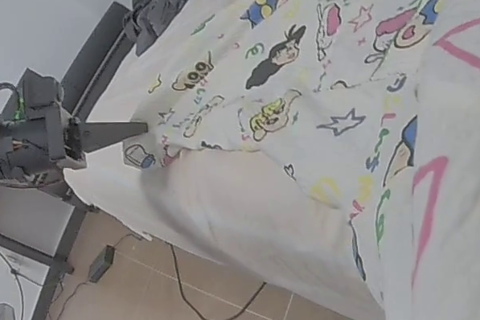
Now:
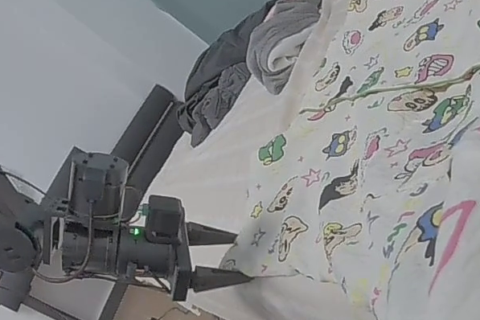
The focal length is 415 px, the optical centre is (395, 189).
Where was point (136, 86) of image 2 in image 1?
[95, 6]
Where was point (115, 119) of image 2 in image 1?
[70, 38]
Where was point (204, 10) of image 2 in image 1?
out of view
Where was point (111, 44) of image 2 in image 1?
out of view
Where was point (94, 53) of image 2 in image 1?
out of view
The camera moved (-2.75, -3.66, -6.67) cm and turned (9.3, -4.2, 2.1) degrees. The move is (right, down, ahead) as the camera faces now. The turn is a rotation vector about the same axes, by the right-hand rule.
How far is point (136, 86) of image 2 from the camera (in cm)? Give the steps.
Match in image 1: (95, 6)
Lens distortion: too large to triangulate
Depth ≈ 239.8 cm
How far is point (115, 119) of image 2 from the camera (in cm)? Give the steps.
Match in image 1: (70, 38)
Lens distortion: too large to triangulate
Depth ≈ 233.1 cm
